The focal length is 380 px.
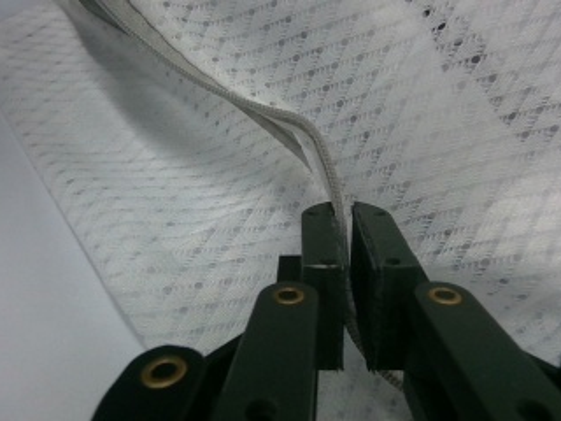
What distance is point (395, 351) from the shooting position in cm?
7.3

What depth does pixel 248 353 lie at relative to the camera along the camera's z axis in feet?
0.17

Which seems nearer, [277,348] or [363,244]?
[277,348]

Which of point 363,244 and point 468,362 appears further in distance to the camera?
point 363,244

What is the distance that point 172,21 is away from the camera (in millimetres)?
180

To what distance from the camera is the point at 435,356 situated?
55 mm

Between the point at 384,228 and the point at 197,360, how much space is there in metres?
0.05

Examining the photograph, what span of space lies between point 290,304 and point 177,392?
22mm

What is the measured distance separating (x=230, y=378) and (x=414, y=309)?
0.112 feet

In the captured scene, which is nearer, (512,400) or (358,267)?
(512,400)

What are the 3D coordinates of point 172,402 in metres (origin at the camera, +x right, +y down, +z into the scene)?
(-0.013, 0.024, 0.048)

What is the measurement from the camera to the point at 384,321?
0.07 meters

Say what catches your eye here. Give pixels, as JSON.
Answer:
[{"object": "zipper strip", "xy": [263, 121]}]

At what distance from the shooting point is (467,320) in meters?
0.06

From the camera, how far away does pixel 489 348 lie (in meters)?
0.05

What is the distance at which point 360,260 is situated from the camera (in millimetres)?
85

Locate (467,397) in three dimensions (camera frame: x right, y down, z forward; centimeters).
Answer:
(2.4, 2.4, 4.6)
